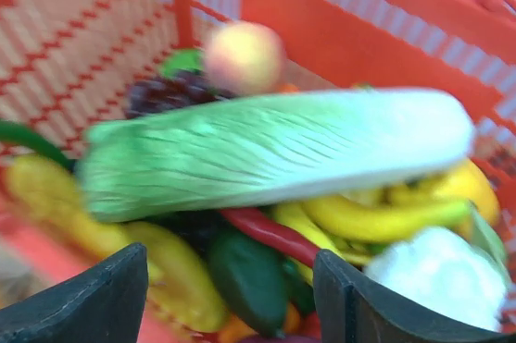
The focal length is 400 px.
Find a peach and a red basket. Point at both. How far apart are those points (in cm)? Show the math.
Peach: at (245, 50), depth: about 37.0 cm
Red basket: at (37, 49), depth: about 32.2 cm
Difference across the image: about 17.0 cm
Depth difference = 37.0 - 32.2 = 4.8 cm
Total distance = sqrt(difference across the image^2 + depth difference^2) = sqrt(17.0^2 + 4.8^2) = 17.7 cm
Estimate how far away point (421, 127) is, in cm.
29.4
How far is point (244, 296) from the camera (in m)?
0.297
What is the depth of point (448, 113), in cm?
30.2
